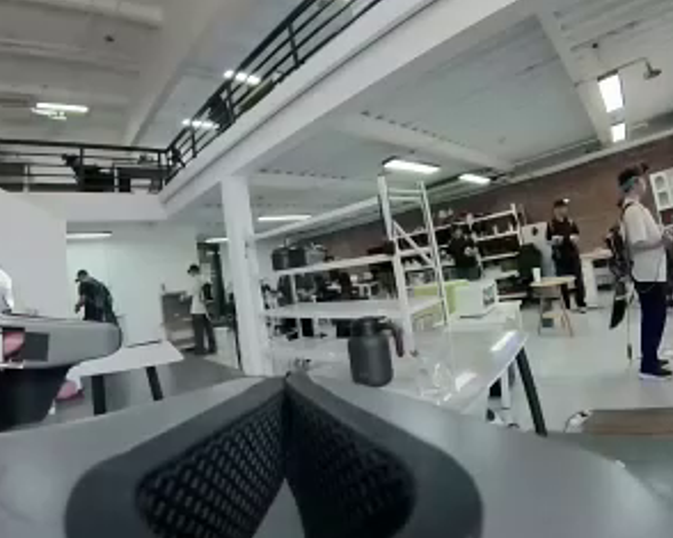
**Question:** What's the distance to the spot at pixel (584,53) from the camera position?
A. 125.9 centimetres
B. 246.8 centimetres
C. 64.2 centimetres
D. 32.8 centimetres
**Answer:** B

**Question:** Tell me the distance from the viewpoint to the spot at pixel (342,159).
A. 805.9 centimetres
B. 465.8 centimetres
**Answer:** B

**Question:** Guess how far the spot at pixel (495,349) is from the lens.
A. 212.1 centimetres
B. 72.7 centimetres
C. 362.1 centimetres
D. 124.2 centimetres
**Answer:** D

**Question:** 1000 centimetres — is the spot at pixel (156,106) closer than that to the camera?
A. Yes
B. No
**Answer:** A

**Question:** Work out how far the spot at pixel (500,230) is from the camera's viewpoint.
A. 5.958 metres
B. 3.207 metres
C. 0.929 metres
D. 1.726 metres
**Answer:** A

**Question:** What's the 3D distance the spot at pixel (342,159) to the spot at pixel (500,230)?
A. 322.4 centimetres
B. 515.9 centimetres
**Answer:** A

